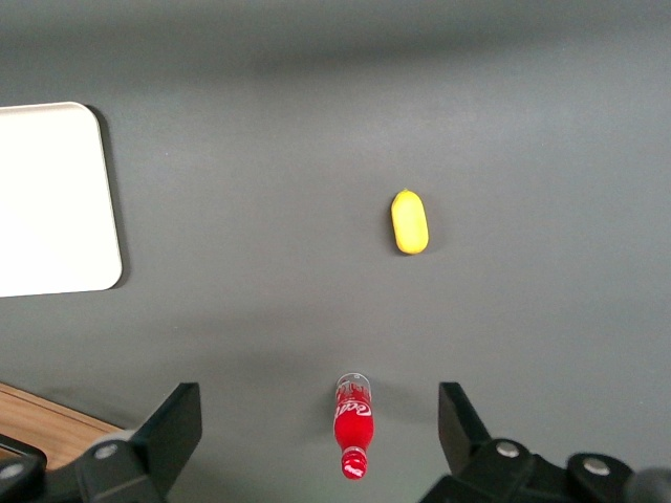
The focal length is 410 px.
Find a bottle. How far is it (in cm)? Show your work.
Position in the image: (354, 425)
Edge pixels: (333, 426), (374, 426)
Size in pixels = 374 − 333 = 41 px
Physical size ≈ 5.2 cm
Distance from the camera = focal length × physical size ÷ size in pixels = 410 × 5.2 ÷ 41 = 52.0 cm
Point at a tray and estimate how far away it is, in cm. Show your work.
Position in the image: (53, 199)
Edge pixels: (51, 104), (63, 292)
Size in pixels = √((63 − 51)² + (292 − 104)²) = 188 px
Physical size ≈ 26.8 cm
Distance from the camera = focal length × physical size ÷ size in pixels = 410 × 26.8 ÷ 188 = 58.4 cm
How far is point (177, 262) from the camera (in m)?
0.59
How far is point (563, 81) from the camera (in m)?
0.55
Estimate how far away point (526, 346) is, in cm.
61.2
